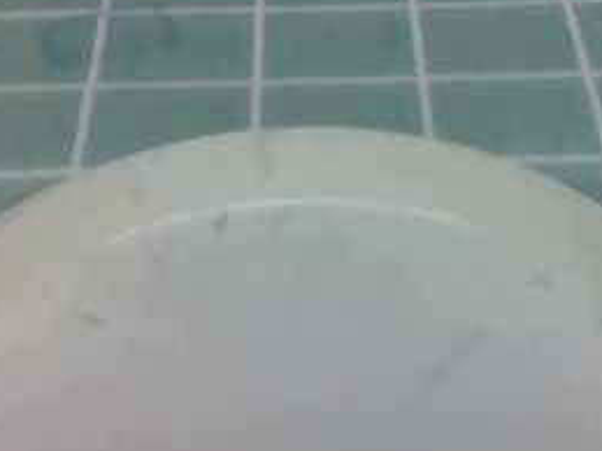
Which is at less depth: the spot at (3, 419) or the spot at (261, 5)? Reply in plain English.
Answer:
Of the spot at (3, 419) and the spot at (261, 5), the one in front from the camera's view is the spot at (3, 419).
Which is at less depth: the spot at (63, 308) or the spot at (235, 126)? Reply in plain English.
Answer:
Of the spot at (63, 308) and the spot at (235, 126), the one in front from the camera's view is the spot at (63, 308).
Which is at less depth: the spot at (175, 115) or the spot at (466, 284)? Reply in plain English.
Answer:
Of the spot at (175, 115) and the spot at (466, 284), the one in front from the camera's view is the spot at (466, 284).
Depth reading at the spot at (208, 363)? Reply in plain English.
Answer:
Seen from the camera, the spot at (208, 363) lies at a depth of 33.5 centimetres.
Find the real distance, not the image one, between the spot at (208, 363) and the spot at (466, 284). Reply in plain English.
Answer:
Measured in 3D, the distance from the spot at (208, 363) to the spot at (466, 284) is 6.8 centimetres.
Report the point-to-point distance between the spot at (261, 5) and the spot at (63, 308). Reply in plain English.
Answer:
The distance of the spot at (261, 5) from the spot at (63, 308) is about 15.6 centimetres.
